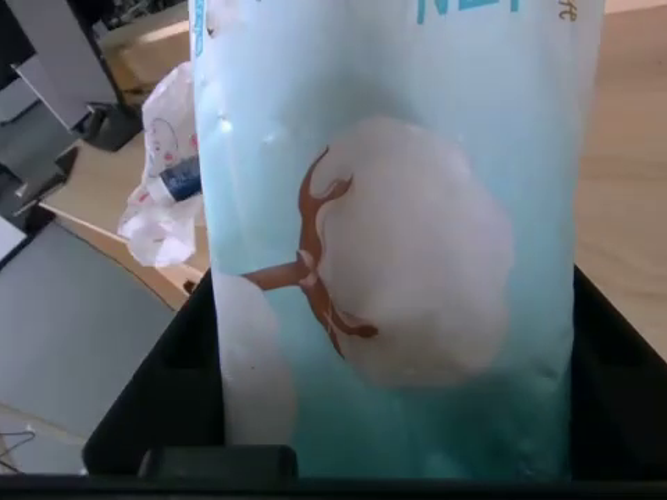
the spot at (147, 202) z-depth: 739 mm
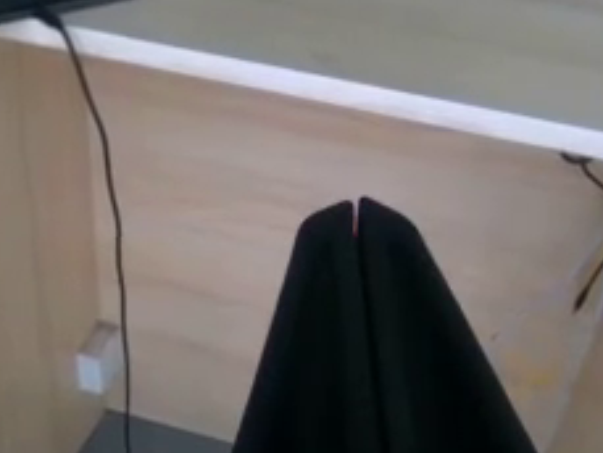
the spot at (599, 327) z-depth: 1110 mm
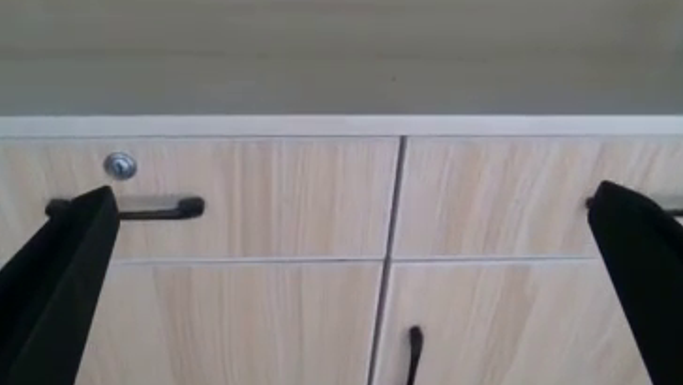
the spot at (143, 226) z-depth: 467 mm
